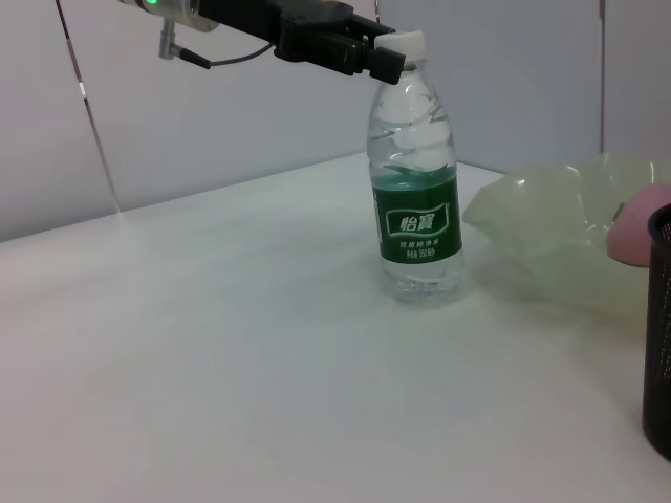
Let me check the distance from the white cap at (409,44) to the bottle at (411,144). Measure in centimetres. I get 6 centimetres.
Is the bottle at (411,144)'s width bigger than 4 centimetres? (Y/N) Y
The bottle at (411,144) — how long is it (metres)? Roughly 0.18 metres.
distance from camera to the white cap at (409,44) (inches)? That's 16 inches.
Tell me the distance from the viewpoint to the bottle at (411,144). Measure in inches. I'd say 16 inches.
